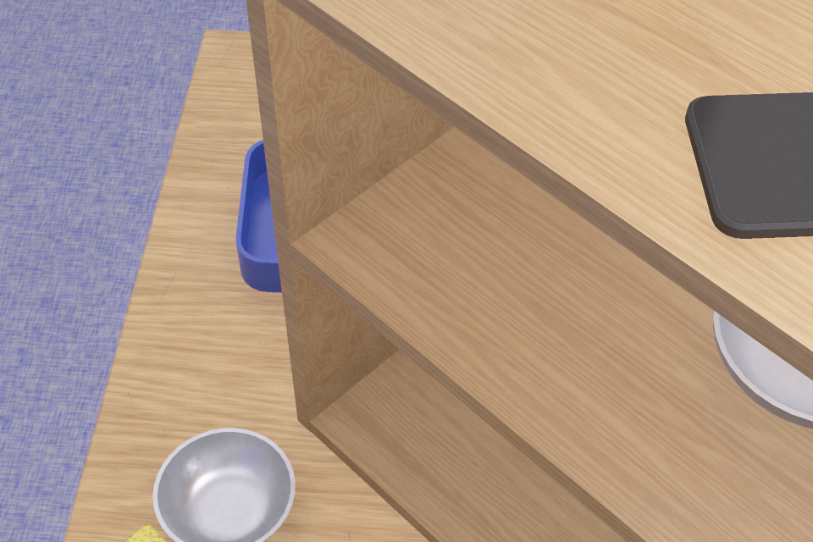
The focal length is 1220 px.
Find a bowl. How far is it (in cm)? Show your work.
Location: (224, 488)
Endpoints: (154, 484), (295, 484)
Apparent size = 295 − 154 = 141 px
True size ≈ 9.4 cm
Distance = focal length × true size / apparent size = 1220 × 9.4 / 141 = 81.3 cm
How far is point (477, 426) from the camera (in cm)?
86.5
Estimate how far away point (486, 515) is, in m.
0.82
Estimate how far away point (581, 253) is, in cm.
70.8
